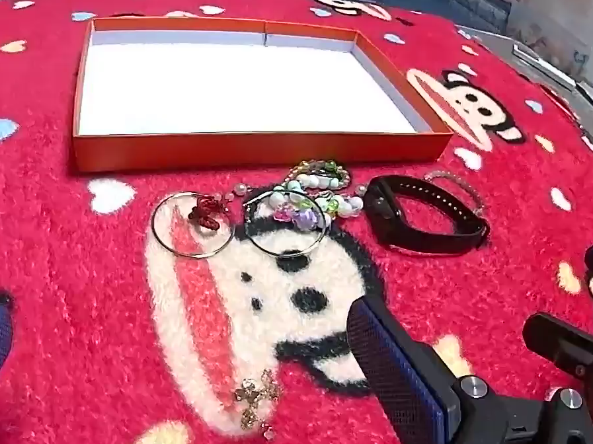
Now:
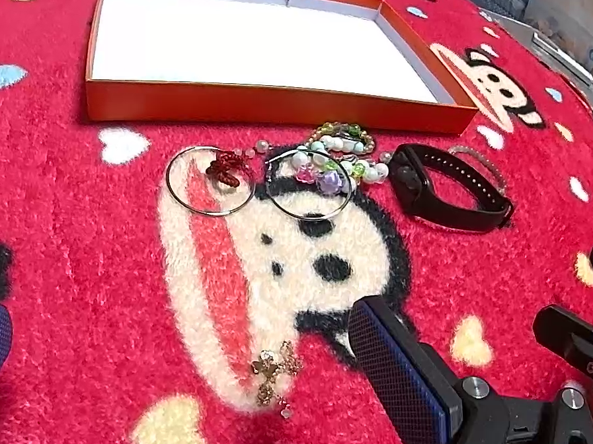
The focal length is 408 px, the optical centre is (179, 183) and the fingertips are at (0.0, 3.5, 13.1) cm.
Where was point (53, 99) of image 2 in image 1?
[44, 152]
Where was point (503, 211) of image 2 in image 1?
[479, 231]
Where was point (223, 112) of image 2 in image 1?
[203, 158]
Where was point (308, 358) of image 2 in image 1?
[287, 384]
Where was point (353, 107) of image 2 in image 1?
[329, 143]
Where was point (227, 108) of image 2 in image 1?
[207, 154]
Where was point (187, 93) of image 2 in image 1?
[169, 143]
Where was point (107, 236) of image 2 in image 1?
[99, 282]
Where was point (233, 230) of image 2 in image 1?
[214, 270]
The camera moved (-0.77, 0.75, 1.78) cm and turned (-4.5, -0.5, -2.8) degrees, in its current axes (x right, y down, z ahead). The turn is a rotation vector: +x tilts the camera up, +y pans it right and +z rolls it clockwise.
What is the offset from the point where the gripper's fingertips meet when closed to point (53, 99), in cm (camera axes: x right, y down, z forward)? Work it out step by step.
Match in image 1: (44, 152)
Lens distortion: too large to triangulate
Estimated depth: about 26.2 cm
Right of the camera: about -8.5 cm
Down from the camera: about -5.7 cm
From the fingertips = (right, down, depth) - fingertips = (-8.5, -5.7, 26.2) - (0.0, 3.5, 13.1) = (-8.5, -9.2, 13.1) cm
Between the fingers? no
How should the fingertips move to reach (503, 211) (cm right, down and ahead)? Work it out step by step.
Match in image 1: (479, 231)
Lens distortion: too large to triangulate
Estimated depth: about 20.8 cm
Right of the camera: about 21.7 cm
Down from the camera: about 1.9 cm
From the fingertips = (right, down, depth) - fingertips = (21.7, 1.9, 20.8) - (0.0, 3.5, 13.1) = (21.7, -1.6, 7.7) cm
Between the fingers? no
